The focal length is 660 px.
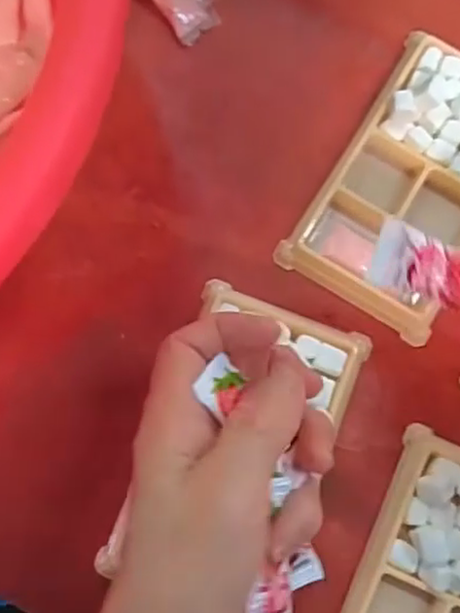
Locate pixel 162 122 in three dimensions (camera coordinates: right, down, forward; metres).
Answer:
(-0.033, -0.089, 0.327)

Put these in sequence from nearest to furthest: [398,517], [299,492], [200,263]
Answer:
[299,492] < [398,517] < [200,263]

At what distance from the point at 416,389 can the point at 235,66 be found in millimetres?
181

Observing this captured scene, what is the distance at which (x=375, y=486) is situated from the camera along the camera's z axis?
11.60 inches

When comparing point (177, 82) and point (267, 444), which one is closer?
point (267, 444)

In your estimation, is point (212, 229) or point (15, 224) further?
point (212, 229)

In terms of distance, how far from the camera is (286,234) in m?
0.316

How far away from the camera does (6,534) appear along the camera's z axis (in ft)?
0.935

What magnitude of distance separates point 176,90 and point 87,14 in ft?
0.432

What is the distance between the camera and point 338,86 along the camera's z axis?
0.336m

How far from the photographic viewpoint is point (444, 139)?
318 millimetres

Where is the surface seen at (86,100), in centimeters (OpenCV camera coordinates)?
(-4.3, -6.1, 19.9)

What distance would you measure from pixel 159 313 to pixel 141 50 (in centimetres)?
13.2

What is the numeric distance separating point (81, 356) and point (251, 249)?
3.69 inches

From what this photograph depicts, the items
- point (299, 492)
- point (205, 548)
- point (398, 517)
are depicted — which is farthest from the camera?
point (398, 517)

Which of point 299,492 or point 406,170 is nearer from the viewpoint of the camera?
point 299,492

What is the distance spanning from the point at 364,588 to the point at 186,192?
0.198 meters

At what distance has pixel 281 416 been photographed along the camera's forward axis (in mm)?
209

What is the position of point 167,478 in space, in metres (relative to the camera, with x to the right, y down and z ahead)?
(-0.019, 0.053, 0.200)

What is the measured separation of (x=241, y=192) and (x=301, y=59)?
0.077 metres

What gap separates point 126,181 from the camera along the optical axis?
1.043 feet

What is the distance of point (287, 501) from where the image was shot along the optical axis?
226 mm

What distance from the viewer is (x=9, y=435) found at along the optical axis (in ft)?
0.967
